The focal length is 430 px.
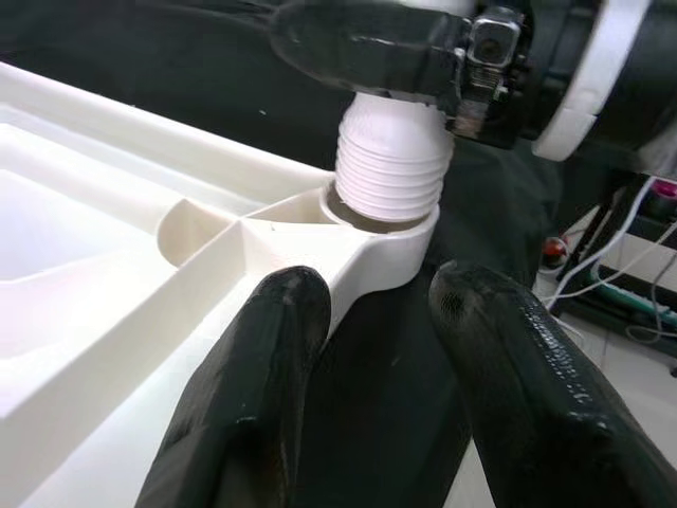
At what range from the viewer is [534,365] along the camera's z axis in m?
0.06

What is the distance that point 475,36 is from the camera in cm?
11.6

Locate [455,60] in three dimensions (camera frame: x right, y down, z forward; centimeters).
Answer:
(3.1, -5.2, 11.9)

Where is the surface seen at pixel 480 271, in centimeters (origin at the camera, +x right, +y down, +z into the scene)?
(2.8, 0.4, 8.7)

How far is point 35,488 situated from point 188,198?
0.12 m

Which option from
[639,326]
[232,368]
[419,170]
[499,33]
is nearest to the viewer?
[232,368]

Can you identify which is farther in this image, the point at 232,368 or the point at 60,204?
the point at 60,204

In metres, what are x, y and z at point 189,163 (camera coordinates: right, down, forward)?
(-0.077, -0.044, 0.217)

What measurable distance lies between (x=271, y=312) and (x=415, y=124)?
0.10 metres

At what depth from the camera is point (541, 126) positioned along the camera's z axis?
0.13 m

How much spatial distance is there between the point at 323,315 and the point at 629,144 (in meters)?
0.10

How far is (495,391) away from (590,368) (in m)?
0.01

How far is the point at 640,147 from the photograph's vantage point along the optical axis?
0.387 feet

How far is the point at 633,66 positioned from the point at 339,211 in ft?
0.37

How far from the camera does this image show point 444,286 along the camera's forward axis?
0.09 m

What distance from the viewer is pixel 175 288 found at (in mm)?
145

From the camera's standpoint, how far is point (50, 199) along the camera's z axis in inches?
8.58

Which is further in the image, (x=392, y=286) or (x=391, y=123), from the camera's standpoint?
(x=392, y=286)

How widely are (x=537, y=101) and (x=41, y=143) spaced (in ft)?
0.82

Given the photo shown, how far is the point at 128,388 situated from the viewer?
0.13 m

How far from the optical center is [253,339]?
6.6cm

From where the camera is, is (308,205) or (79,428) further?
(308,205)

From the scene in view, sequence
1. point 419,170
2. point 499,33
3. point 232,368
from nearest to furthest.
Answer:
1. point 232,368
2. point 499,33
3. point 419,170
